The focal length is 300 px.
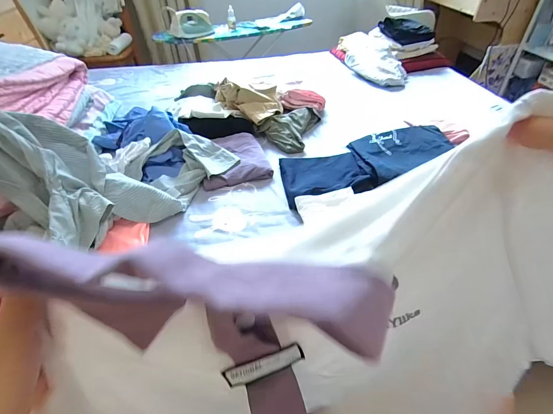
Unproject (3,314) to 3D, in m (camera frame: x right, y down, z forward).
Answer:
(-0.164, 0.065, 0.184)

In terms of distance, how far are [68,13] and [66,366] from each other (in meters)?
2.192

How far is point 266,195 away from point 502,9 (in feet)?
5.489

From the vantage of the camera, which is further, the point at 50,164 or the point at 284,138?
the point at 284,138

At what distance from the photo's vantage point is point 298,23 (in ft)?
5.507

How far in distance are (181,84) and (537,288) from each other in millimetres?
1419

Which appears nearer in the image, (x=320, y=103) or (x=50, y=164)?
(x=50, y=164)

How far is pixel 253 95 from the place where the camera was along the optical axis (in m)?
0.990

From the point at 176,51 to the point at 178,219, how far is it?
1731mm

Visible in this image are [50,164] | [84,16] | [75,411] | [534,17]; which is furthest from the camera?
[84,16]

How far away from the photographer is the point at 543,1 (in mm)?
1466

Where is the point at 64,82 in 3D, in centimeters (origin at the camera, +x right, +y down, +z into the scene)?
(-61.8, -36.5, 89.5)

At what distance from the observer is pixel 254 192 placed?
2.611ft

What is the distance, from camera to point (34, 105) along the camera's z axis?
746mm

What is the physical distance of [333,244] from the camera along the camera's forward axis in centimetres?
16.7

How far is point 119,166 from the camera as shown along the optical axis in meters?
0.857

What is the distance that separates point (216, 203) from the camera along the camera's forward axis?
767 mm

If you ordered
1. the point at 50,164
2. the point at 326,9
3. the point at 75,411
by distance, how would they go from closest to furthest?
the point at 75,411
the point at 50,164
the point at 326,9

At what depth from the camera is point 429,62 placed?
1353 mm

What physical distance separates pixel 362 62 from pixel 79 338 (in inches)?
55.15

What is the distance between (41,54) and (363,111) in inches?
40.31

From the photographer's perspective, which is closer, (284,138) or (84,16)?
(284,138)

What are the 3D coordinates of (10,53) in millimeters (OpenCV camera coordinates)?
(-700, -407, 810)
